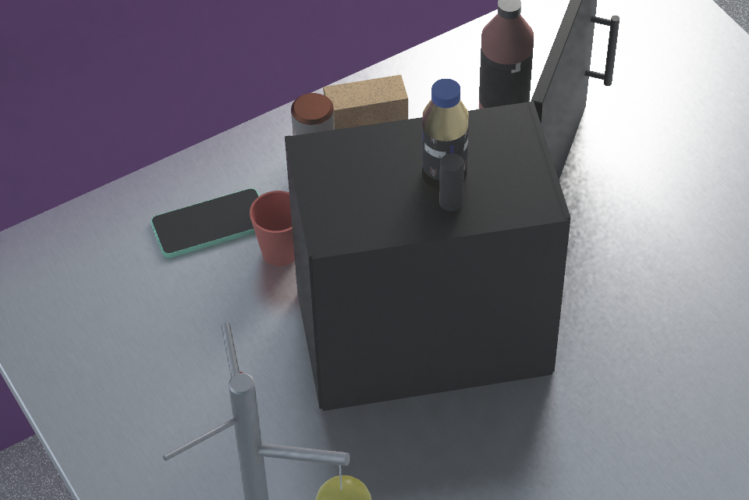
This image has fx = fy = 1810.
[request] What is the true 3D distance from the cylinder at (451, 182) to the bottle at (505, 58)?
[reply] 0.45 metres.
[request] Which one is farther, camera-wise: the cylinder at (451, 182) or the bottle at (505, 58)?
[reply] The bottle.
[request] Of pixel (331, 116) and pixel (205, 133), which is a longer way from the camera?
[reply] Pixel (205, 133).
